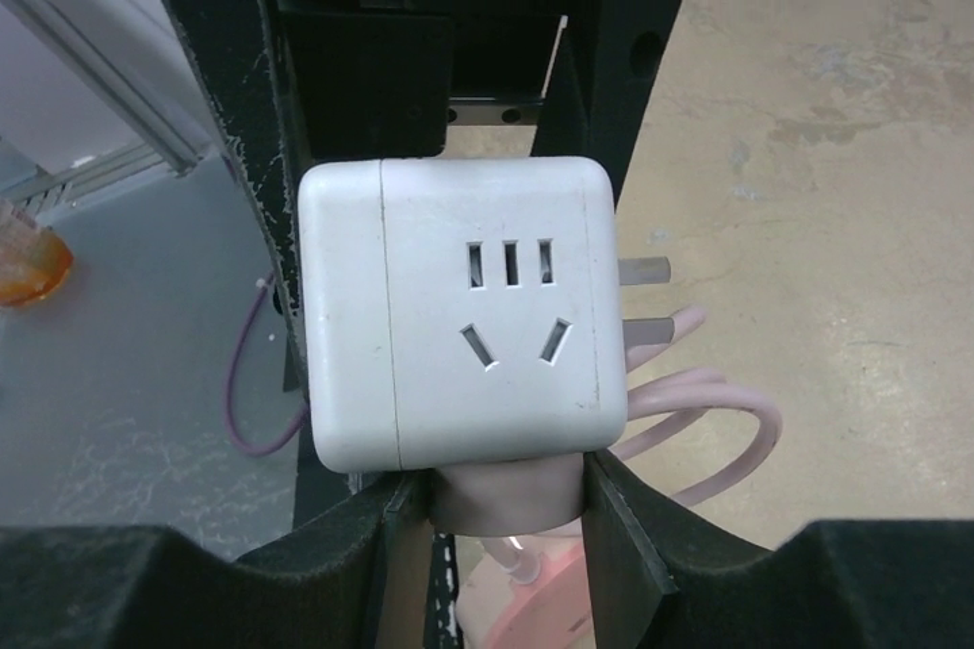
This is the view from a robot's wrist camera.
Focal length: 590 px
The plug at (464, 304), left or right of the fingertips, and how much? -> 7 mm to the left
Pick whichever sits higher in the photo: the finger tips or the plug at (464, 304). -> The plug at (464, 304)
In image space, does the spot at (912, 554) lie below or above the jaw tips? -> Below
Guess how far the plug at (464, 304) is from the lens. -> Roughly 103 mm
